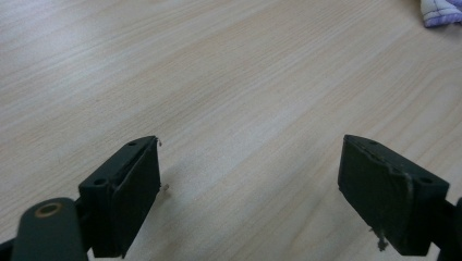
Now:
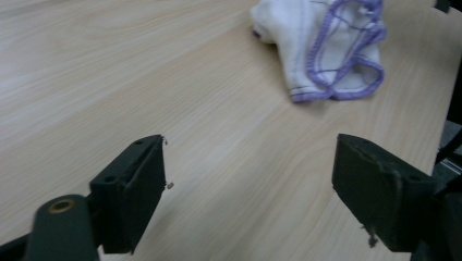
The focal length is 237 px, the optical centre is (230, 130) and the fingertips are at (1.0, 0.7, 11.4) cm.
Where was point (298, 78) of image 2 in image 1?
[437, 1]
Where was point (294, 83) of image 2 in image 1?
[433, 5]
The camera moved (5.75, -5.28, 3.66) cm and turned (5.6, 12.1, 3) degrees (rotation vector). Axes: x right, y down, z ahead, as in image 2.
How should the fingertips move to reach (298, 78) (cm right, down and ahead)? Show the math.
In image 1: (437, 1)
Lens distortion: small
Corrected for the turn = (437, 1) rotated by (-5.6, -12.1, -3) degrees = (350, 37)
Disparity in x = 350 - 298 = 52 px
Pixels from centre = 350 - 230 = 120 px
Depth = (focal length * move right - pixels from centre * move ahead) / disparity = (237 * 5.75 - 120 * 3.66) / 52 = (1362.75 - 439.2) / 52 = 923.55 / 52 = 17.8 cm
Right of the camera = (x - centre x) * depth / focal length = (298 - 230) * 17.8 / 237 = 5.1 cm
Down from the camera = (y - centre y) * depth / focal length = (78 - 130) * 17.8 / 237 = -3.9 cm
Offset = (right, down, depth) - fingertips = (5.1, -3.9, 17.8) - (1.0, 0.7, 11.4) = (4.1, -4.6, 6.4) cm
Would closing now pinch that exact spot? no
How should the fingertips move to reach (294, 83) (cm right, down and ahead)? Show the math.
In image 1: (433, 5)
Lens distortion: small
Corrected for the turn = (433, 5) rotated by (-5.6, -12.1, -3) degrees = (348, 40)
Disparity in x = 348 - 294 = 54 px
Pixels from centre = 348 - 230 = 118 px
Depth = (focal length * move right - pixels from centre * move ahead) / disparity = (237 * 5.75 - 118 * 3.66) / 54 = (1362.75 - 431.88) / 54 = 930.87 / 54 = 17.2 cm
Right of the camera = (x - centre x) * depth / focal length = (294 - 230) * 17.2 / 237 = 4.6 cm
Down from the camera = (y - centre y) * depth / focal length = (83 - 130) * 17.2 / 237 = -3.4 cm
Offset = (right, down, depth) - fingertips = (4.6, -3.4, 17.2) - (1.0, 0.7, 11.4) = (3.6, -4.1, 5.8) cm
Would closing now pinch that exact spot? no
